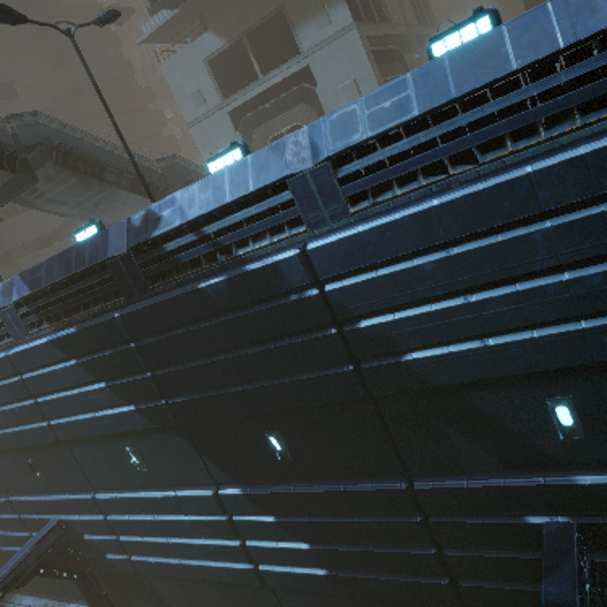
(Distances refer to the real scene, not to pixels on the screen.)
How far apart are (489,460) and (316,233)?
19.5 ft

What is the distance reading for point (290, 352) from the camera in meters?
11.9

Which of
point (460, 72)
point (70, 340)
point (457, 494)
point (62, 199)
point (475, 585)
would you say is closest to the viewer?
point (460, 72)

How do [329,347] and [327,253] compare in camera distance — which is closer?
[327,253]

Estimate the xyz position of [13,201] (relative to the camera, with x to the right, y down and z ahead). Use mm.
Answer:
(-12713, -4484, 21445)

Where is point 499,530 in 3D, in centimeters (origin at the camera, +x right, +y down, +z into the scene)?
(414, 485, 1170)

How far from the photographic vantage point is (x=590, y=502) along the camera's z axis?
10.6 meters

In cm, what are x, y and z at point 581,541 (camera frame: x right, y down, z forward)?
(542, 467, 1091)

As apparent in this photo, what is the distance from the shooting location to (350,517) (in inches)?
529

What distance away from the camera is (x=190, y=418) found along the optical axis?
46.7 ft

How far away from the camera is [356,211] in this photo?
10.7m

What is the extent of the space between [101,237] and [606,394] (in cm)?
1229

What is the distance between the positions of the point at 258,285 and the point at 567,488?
7.29m

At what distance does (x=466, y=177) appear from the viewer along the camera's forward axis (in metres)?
9.29

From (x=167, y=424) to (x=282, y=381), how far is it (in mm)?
4513

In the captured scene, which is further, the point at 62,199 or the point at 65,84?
the point at 65,84

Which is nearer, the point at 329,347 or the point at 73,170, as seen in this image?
the point at 329,347

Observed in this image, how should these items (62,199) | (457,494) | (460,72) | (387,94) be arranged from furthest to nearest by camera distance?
(62,199)
(457,494)
(387,94)
(460,72)

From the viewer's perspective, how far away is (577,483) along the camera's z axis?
10.5 metres

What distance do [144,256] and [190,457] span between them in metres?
6.26

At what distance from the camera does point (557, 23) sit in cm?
822

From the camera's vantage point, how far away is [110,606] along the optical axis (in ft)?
68.2

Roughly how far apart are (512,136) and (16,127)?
1660 centimetres
